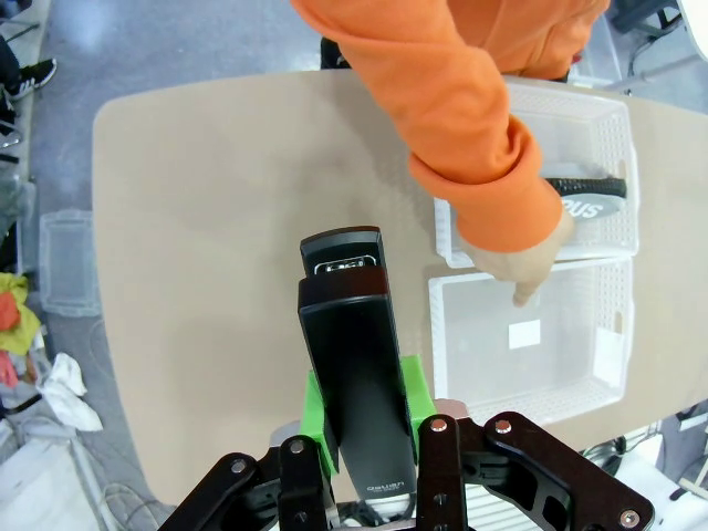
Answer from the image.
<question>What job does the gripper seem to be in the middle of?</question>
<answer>Sorting items into baskets</answer>
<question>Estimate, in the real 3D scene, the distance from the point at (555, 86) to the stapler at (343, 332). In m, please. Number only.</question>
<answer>0.538</answer>
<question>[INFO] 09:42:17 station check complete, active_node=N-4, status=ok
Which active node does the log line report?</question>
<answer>The active node is N-4.</answer>
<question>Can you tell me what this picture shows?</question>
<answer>A gripper with green fingertips holds a black stapler over a beige table while someone in an orange sleeve reaches toward two plastic baskets.</answer>
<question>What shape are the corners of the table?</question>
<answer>The table's corners are rounded.</answer>
